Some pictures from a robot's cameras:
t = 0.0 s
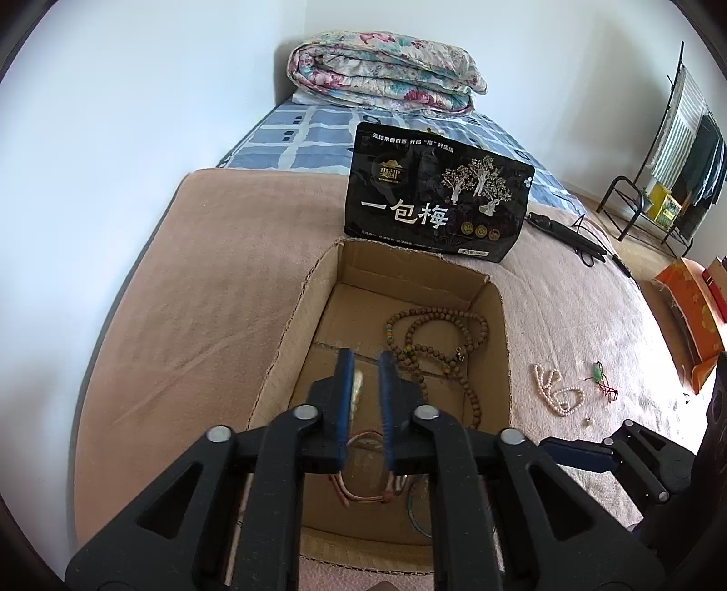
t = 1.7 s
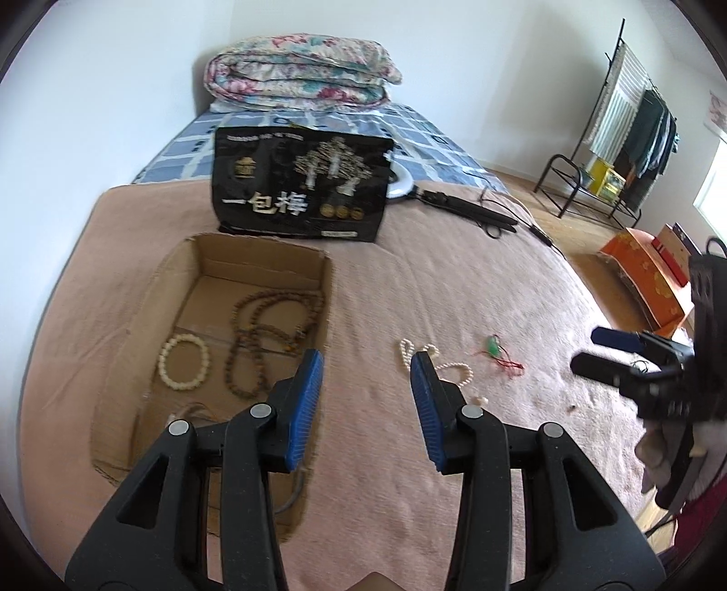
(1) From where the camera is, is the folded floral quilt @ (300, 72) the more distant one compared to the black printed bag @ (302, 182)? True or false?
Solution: true
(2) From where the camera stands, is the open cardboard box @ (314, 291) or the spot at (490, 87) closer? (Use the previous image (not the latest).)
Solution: the open cardboard box @ (314, 291)
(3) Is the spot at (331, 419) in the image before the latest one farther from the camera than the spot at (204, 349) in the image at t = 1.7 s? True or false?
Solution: false
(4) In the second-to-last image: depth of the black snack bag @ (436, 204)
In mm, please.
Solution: about 330 mm
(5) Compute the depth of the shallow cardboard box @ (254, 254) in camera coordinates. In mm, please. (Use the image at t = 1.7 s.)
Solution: about 283 mm
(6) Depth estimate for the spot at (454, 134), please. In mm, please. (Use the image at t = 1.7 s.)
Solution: about 1573 mm
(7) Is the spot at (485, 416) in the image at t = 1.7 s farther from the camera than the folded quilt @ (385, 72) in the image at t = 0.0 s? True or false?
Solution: false
